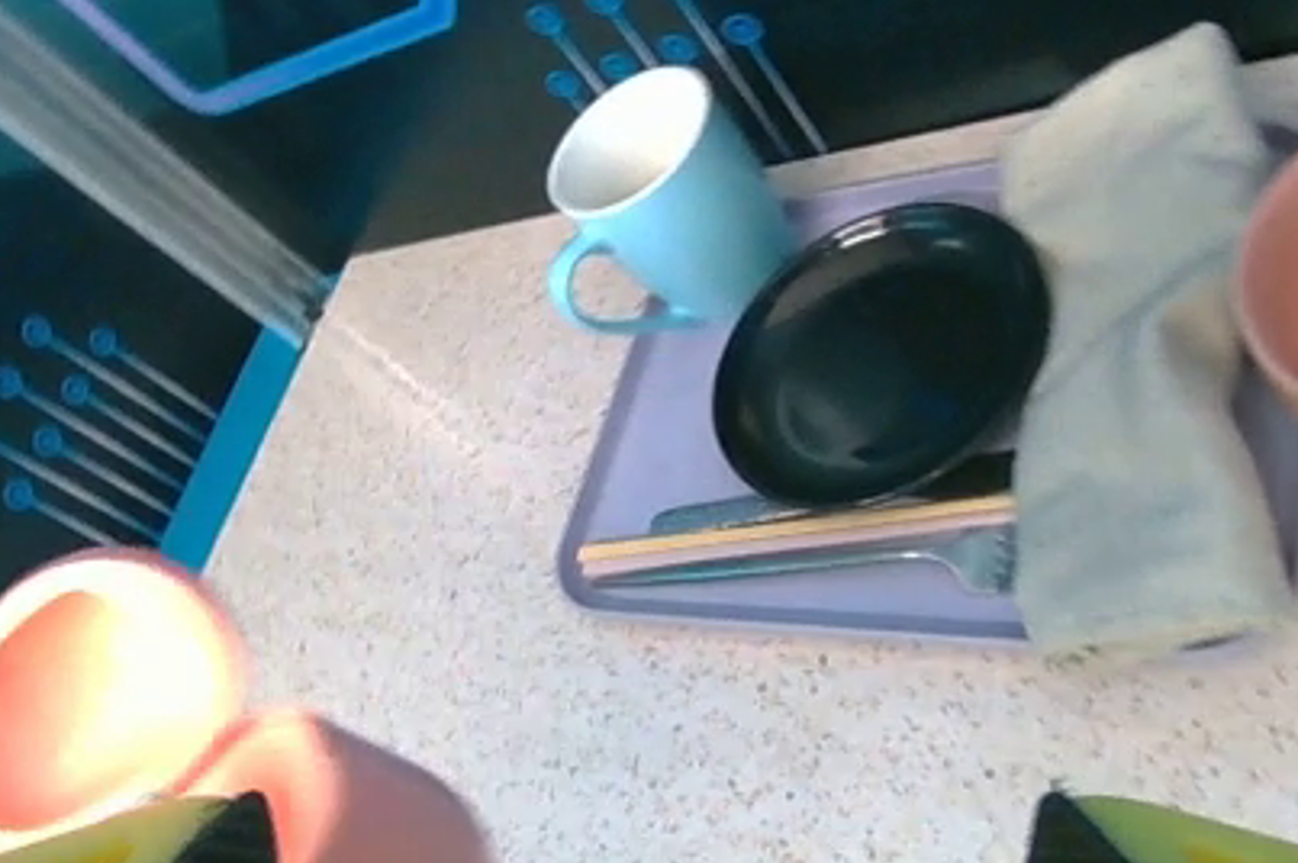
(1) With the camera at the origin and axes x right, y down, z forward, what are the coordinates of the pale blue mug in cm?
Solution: (1.5, -8.5, 52.3)
